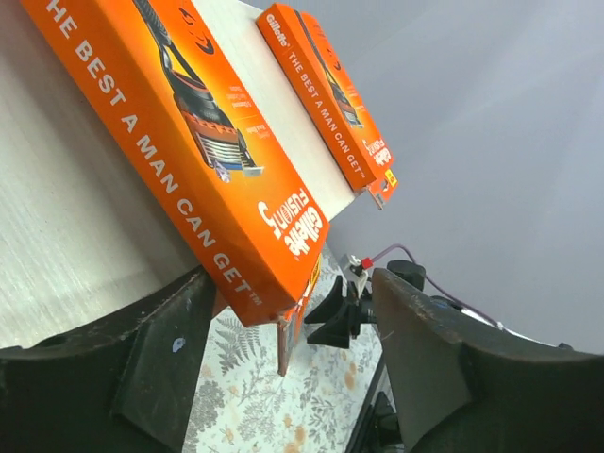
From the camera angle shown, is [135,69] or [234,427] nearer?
[135,69]

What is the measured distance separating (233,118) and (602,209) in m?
0.92

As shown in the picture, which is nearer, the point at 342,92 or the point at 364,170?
the point at 364,170

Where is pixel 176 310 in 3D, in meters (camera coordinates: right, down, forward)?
(-0.034, 0.023, 0.108)

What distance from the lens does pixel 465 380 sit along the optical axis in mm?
70

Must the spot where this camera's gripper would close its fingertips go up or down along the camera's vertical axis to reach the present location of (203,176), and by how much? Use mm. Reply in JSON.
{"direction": "up", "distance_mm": 37}

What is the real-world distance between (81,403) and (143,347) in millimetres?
24

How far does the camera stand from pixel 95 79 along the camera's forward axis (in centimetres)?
12.9

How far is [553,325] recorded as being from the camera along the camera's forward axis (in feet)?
2.93

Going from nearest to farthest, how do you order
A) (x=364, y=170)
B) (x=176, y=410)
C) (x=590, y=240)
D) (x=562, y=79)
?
(x=176, y=410)
(x=364, y=170)
(x=562, y=79)
(x=590, y=240)

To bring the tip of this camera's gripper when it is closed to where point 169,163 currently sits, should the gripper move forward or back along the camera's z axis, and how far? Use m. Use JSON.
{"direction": "back", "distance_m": 0.018}

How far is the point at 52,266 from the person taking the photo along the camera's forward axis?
4.40 inches

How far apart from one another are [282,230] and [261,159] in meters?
0.04

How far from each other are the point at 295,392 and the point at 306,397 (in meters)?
0.03

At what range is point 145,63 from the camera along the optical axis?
12.8 cm

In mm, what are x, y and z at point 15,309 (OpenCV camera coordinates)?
(-76, 22, 100)

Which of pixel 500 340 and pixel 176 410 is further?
pixel 176 410

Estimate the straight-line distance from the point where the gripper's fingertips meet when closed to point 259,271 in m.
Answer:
0.02

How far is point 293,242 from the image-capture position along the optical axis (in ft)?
0.52

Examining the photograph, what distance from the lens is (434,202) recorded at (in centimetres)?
91.9

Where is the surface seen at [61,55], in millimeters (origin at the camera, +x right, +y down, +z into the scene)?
(-82, -61, 129)

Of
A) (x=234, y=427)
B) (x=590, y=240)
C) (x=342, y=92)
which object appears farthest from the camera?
(x=590, y=240)

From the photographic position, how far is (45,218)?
116 millimetres

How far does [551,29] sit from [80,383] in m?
0.96

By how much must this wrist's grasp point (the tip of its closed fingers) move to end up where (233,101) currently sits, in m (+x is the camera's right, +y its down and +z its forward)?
(-0.027, -0.078, 0.023)

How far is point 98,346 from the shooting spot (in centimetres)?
6.9

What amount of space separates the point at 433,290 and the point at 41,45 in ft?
3.25
